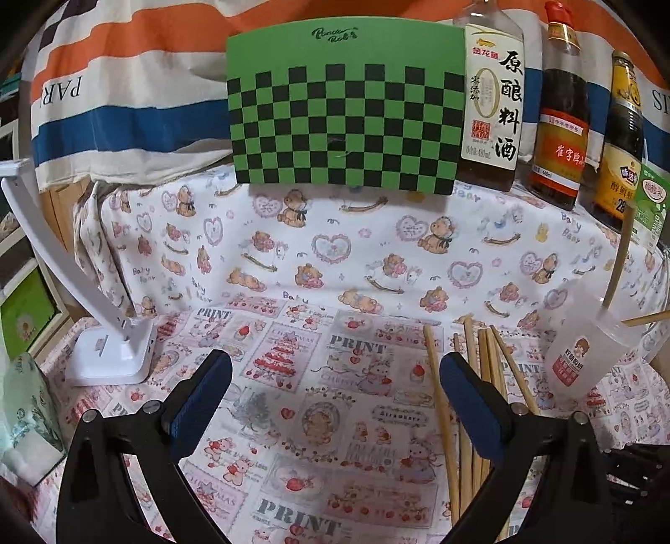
What is the true 3D distance from pixel (513, 98) to pixel (358, 388)?
About 291 mm.

What is the depth value of pixel (358, 389)?
About 198 mm.

Please tell me the depth of pixel (457, 135) as seen from the camera.
About 141 mm.

Kindly provide the distance between pixel (457, 135) and pixel (540, 273).
About 171 mm.

How far back from the lens is pixel (358, 388)?
About 199 mm.

